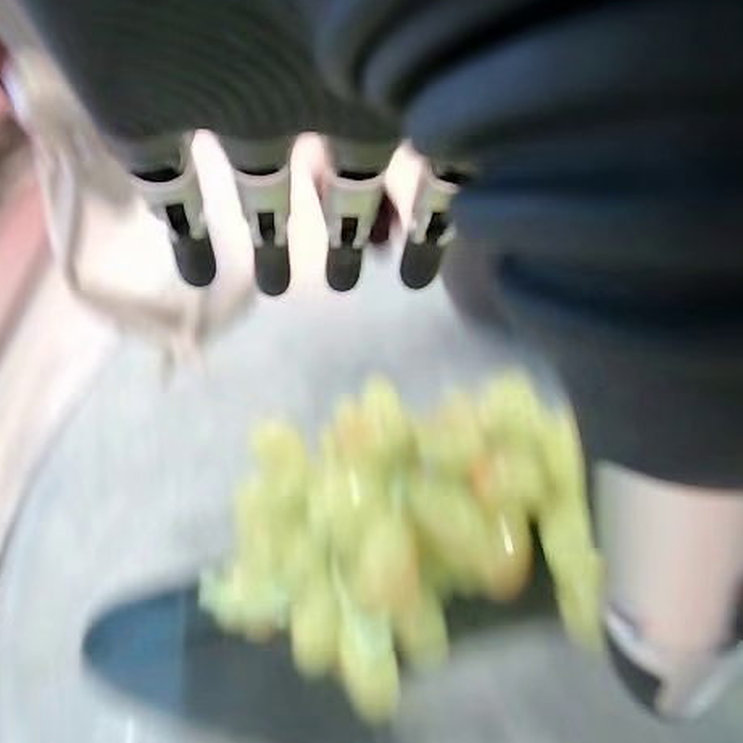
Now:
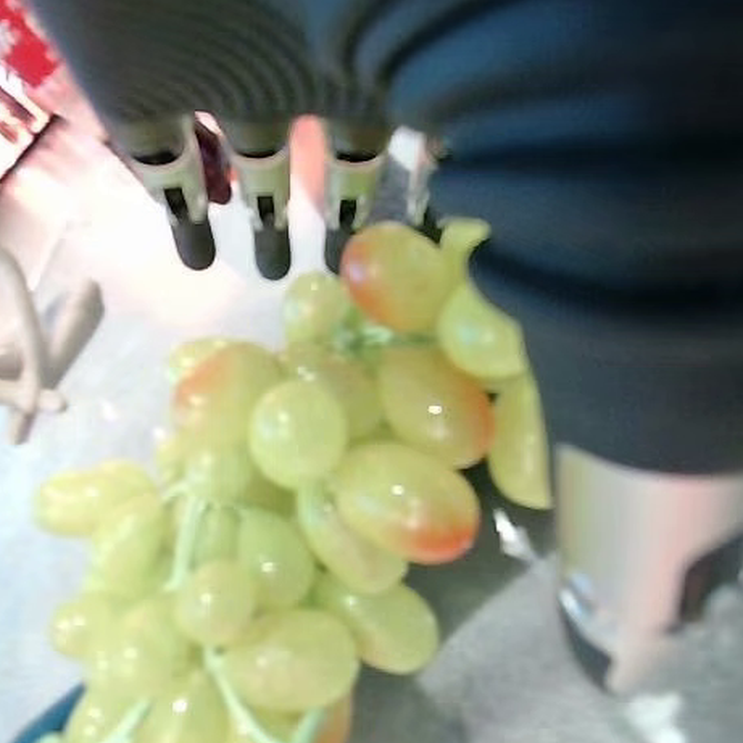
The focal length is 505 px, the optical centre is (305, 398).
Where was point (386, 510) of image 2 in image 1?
[442, 517]
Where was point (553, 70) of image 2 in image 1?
on the gripper
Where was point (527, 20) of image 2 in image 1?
on the gripper
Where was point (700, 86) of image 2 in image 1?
on the gripper
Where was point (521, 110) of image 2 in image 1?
on the gripper
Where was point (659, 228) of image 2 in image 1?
on the gripper
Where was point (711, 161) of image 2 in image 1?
on the gripper
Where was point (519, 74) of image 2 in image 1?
on the gripper
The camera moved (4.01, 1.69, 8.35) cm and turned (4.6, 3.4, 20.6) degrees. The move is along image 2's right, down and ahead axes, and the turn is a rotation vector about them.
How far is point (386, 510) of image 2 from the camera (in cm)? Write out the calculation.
Same point in image 1: (442, 517)
Lens distortion: small
With the camera's turn undone = (442, 517) rotated by (-4.6, -3.4, -20.6) degrees = (453, 506)
Shift in x = 453 - 386 = 67 px
Pixels from centre = 453 - 305 = 148 px
Depth = (focal length * move right - pixels from centre * move ahead) / shift = (505 * 4.01 - 148 * 8.35) / 67 = (2025.05 - 1235.8) / 67 = 789.25 / 67 = 11.8 cm
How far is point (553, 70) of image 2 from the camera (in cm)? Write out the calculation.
Same point in image 1: it moves with the camera, so can't triangulate
Estimated depth: about 4.4 cm
